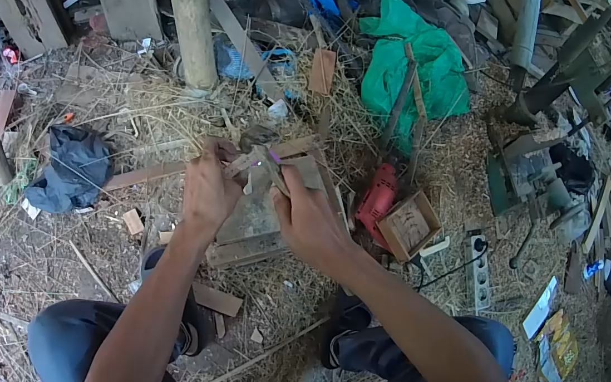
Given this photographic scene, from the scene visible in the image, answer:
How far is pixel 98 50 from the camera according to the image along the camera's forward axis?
2.768 feet

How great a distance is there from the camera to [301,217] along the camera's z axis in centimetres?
37.7

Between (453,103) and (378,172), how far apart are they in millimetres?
309

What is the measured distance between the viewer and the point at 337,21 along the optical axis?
0.898m

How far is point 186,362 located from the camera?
2.292 feet

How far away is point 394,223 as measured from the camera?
782 mm

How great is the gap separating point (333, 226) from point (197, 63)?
0.578 metres

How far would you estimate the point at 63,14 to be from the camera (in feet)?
2.527

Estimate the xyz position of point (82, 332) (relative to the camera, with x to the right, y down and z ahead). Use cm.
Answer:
(-22.2, 15.8, 28.3)

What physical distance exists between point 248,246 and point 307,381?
1.209 ft

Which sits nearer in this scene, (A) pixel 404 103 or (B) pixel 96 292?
(B) pixel 96 292

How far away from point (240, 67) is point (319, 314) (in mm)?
638

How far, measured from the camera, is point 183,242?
14.25 inches

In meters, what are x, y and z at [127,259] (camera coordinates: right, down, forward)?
(-0.406, 0.170, 0.714)

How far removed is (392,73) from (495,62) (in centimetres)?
61.4

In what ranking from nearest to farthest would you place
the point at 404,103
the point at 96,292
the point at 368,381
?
1. the point at 96,292
2. the point at 368,381
3. the point at 404,103

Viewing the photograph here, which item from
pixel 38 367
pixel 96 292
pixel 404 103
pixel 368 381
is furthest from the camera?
pixel 404 103

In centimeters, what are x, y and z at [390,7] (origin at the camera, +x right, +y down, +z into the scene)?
(23.5, -44.2, 75.5)

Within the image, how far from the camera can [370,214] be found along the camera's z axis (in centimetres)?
78.8

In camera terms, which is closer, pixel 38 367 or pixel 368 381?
pixel 38 367

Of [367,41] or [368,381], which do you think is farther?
[367,41]

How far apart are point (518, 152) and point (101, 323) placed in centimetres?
92.9

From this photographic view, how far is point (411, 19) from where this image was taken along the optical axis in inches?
32.29
